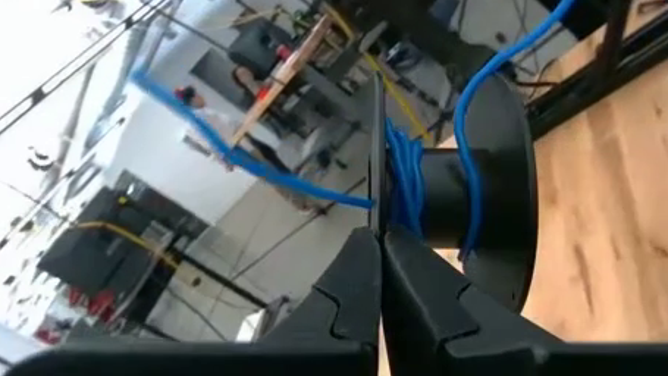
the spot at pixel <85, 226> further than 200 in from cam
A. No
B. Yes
A
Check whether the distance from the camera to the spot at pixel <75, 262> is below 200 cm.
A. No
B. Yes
A
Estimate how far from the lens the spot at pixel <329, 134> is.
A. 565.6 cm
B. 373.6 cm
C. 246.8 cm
B
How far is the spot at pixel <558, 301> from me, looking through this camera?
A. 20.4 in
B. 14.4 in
A
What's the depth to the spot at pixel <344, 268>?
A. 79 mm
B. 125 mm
A
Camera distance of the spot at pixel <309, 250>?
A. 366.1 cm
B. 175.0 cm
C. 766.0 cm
A
